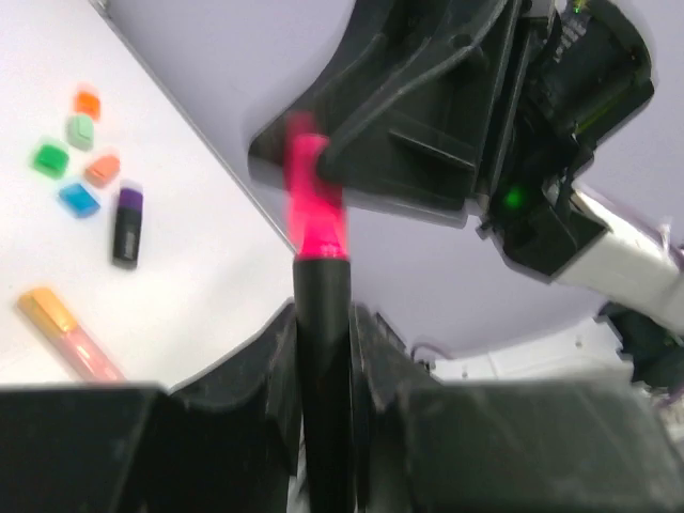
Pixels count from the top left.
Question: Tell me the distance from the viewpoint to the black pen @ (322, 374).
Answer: 113 millimetres

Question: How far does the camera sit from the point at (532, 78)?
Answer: 213 millimetres

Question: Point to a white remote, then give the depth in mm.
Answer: not in the image

